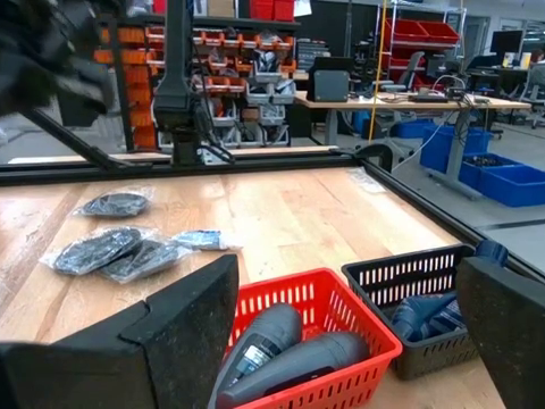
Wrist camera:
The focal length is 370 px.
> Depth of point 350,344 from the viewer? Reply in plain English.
The camera is 25.7 cm from point 350,344.
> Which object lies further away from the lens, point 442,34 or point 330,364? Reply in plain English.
Point 442,34, by depth.
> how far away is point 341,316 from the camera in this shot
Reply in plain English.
That's 30.4 cm.
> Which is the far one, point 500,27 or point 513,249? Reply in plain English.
That would be point 500,27.
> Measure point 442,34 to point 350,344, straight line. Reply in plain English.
Just about 525.2 cm.
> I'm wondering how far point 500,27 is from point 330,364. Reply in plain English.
roughly 608.1 cm
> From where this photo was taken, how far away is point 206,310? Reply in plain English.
Somewhere near 8.2 cm.
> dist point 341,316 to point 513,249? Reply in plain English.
About 231.4 cm, straight-line.
